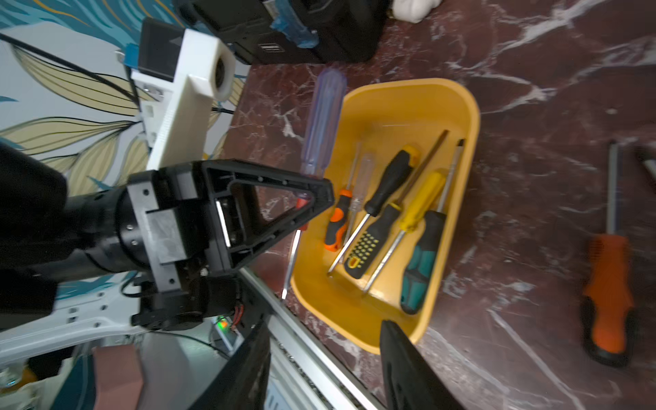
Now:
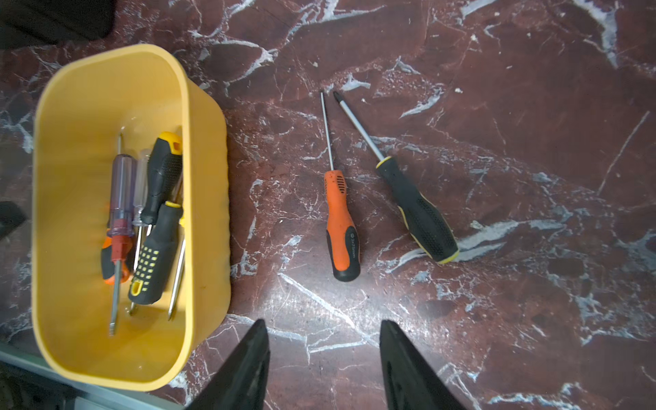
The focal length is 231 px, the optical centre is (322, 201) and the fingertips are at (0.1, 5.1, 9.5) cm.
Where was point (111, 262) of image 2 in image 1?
[336, 233]
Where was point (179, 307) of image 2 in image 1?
[371, 292]
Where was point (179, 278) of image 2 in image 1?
[381, 269]
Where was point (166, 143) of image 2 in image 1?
[407, 156]
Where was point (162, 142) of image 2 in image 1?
[404, 154]
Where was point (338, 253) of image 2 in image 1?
[608, 331]
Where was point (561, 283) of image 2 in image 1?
out of view
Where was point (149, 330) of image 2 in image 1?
[347, 298]
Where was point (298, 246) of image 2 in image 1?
[525, 295]
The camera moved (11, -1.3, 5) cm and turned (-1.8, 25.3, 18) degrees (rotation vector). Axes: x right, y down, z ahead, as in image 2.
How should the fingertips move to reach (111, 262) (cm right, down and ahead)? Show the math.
Same point in image 1: (336, 233)
Lens distortion: small
With the camera's turn undone = (336, 233) rotated by (1.8, -25.3, -18) degrees = (241, 238)
Shift in x = 241 - 111 = 130 px
Pixels from centre = 241 - 322 = -81 px
Depth = (focal length · move right - pixels from centre · move ahead) / shift = (231 · 11 - (-81) · 5) / 130 = (2541 - (-405)) / 130 = 2946 / 130 = 22.7 cm
Right of the camera ≈ -20.8 cm
Down from the camera ≈ 5.5 cm
Offset = (right, down, depth) - fingertips = (-20.8, 5.5, 22.7) - (0.1, 5.1, 9.5) = (-20.9, 0.4, 13.2) cm
Would the fingertips close on that exact spot? no
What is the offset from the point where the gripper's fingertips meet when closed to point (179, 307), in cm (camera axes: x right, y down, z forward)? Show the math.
Same point in image 1: (371, 292)
Lens distortion: small
With the camera's turn undone = (371, 292) rotated by (1.8, -25.3, -18) degrees = (293, 279)
Shift in x = 293 - 179 = 114 px
Pixels from centre = 293 - 322 = -29 px
Depth = (focal length · move right - pixels from centre · move ahead) / shift = (231 · 11 - (-29) · 5) / 114 = (2541 - (-145)) / 114 = 2686 / 114 = 23.6 cm
Right of the camera ≈ -14.7 cm
Down from the camera ≈ 10.0 cm
Offset = (right, down, depth) - fingertips = (-14.7, 10.0, 23.6) - (0.1, 5.1, 9.5) = (-14.8, 4.9, 14.1) cm
Would the fingertips close on that exact spot? no
